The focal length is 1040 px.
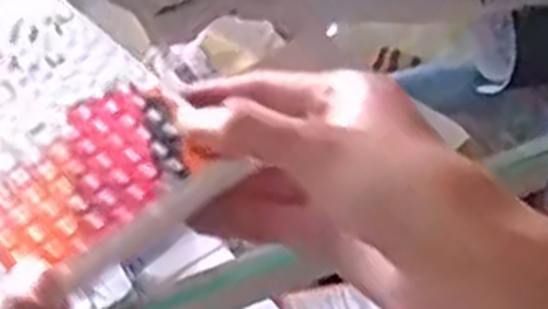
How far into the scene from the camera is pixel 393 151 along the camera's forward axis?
30.8cm

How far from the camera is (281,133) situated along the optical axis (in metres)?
0.321

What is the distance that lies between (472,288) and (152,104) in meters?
0.125

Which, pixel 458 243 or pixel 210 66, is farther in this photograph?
pixel 210 66

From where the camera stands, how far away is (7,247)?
32.4cm

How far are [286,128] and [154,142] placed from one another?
4.9 cm

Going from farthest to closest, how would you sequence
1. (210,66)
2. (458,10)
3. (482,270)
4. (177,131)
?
(210,66)
(458,10)
(177,131)
(482,270)

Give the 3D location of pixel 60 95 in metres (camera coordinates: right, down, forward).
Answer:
(-0.075, -0.021, 0.365)

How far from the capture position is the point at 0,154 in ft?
1.141

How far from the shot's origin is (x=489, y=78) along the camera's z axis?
26.11 inches

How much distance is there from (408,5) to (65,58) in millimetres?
213

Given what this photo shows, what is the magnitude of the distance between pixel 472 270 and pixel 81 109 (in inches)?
5.67

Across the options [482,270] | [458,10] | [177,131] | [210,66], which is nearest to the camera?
[482,270]

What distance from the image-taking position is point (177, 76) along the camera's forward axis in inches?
28.55

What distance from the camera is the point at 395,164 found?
0.307 m

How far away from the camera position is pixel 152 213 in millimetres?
326

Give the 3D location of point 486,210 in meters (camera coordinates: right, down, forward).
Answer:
(0.060, 0.016, 0.296)

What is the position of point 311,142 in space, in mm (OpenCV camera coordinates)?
(11, -4, 317)

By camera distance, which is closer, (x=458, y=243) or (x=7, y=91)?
(x=458, y=243)

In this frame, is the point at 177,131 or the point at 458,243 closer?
the point at 458,243

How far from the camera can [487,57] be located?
67.0cm
